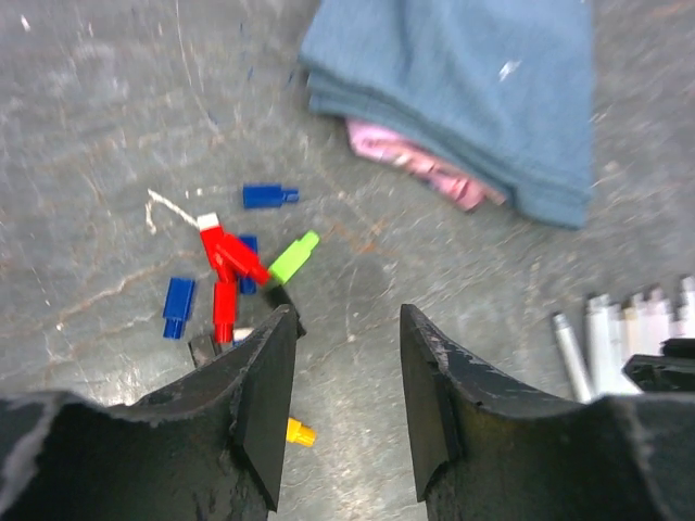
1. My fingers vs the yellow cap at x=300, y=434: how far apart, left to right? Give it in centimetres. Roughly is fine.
Left by 3 centimetres
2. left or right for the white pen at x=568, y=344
Right
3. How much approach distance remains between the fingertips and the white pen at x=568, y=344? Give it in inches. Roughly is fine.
Approx. 3 inches
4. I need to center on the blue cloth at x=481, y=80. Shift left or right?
Right
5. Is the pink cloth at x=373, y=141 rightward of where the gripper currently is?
Yes
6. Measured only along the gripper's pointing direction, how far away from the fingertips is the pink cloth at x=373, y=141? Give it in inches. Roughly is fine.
Approx. 6 inches
